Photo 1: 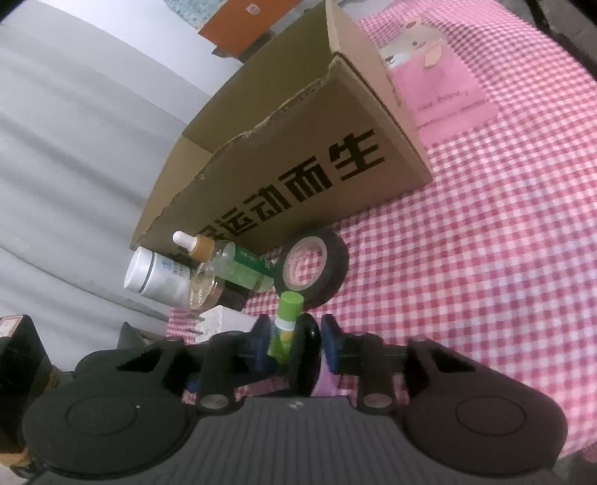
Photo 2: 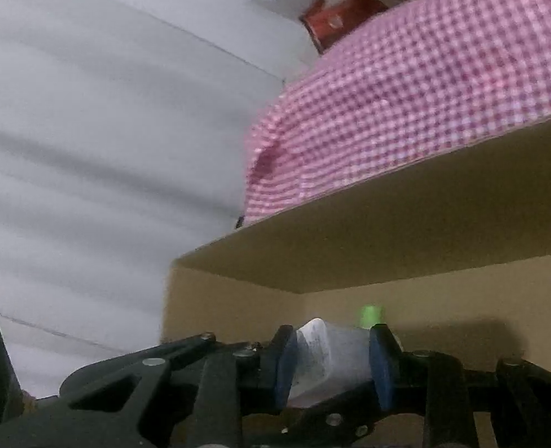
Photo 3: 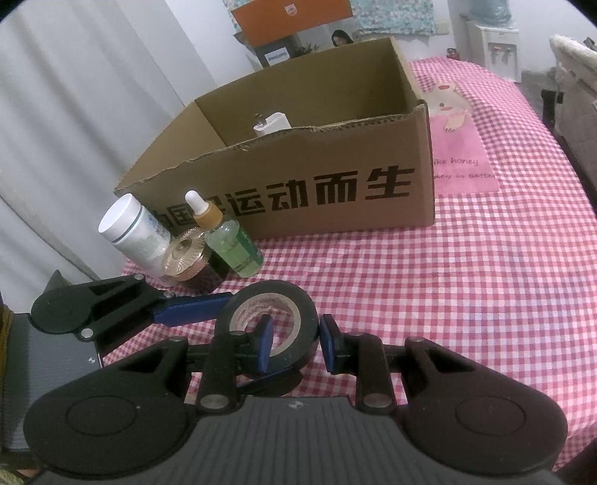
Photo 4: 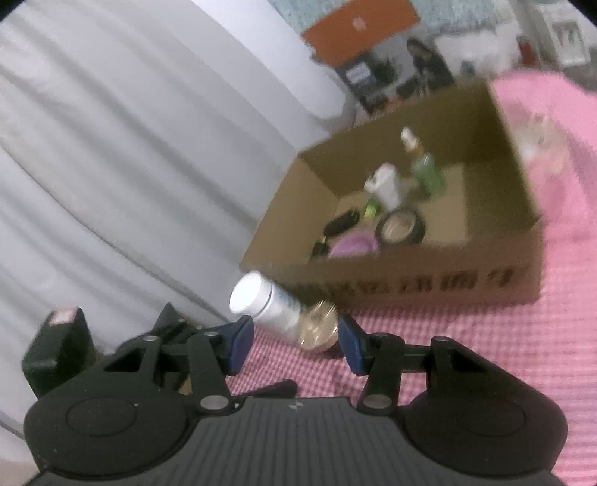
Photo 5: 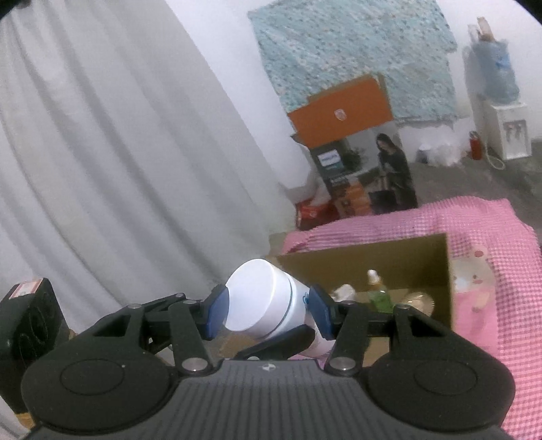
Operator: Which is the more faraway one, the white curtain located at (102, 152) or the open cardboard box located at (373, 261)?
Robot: The white curtain.
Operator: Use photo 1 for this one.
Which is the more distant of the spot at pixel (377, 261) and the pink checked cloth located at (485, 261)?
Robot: The spot at pixel (377, 261).
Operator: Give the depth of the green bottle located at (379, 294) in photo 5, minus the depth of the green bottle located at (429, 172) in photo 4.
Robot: 1.9 in.
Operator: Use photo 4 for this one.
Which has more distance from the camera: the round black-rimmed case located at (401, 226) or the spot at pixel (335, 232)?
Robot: The spot at pixel (335, 232).
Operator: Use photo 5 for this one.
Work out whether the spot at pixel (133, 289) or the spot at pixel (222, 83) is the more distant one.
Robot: The spot at pixel (222, 83).
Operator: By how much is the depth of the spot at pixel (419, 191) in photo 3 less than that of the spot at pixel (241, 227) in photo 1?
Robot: 2.3 in.
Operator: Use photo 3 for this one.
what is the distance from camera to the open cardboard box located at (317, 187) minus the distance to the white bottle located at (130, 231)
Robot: Approx. -1.4 in.
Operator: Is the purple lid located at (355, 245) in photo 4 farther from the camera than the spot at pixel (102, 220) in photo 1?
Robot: No.
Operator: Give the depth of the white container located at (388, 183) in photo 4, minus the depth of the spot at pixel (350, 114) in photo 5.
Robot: -25.5 in.
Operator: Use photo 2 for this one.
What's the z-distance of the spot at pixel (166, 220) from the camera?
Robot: Approx. 49.3 in.
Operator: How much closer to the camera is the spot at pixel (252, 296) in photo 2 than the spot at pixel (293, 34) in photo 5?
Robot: 42.3 in.
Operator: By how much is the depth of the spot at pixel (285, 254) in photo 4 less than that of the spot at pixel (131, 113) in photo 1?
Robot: 30.1 in.
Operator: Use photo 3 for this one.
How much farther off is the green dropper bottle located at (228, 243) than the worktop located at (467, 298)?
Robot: Approx. 2.3 in.
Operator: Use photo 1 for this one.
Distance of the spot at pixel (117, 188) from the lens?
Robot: Approx. 43.6 in.
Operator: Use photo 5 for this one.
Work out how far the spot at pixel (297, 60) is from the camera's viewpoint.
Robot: Approx. 59.4 in.
